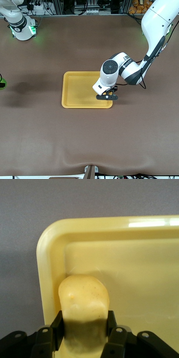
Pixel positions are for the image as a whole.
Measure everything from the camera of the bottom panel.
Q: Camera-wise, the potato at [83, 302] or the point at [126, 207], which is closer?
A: potato at [83, 302]
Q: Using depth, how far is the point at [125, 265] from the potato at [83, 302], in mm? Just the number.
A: 87
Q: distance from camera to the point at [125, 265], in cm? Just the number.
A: 19.0
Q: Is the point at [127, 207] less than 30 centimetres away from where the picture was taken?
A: Yes
